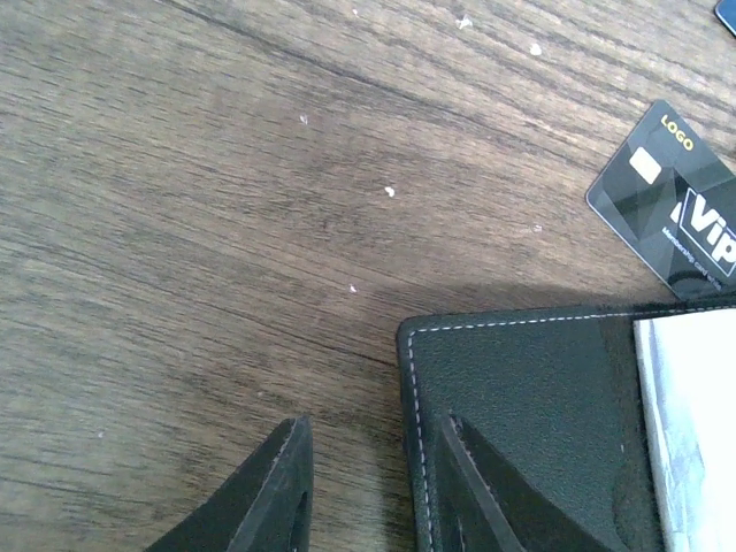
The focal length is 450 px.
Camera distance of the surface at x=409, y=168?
about 12.8 cm
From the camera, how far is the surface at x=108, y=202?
about 10.7 cm
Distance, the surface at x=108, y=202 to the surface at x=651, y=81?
about 17.7 cm
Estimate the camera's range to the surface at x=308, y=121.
about 12.3 cm
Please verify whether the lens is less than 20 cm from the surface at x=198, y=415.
yes
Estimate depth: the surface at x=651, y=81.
about 15.7 cm
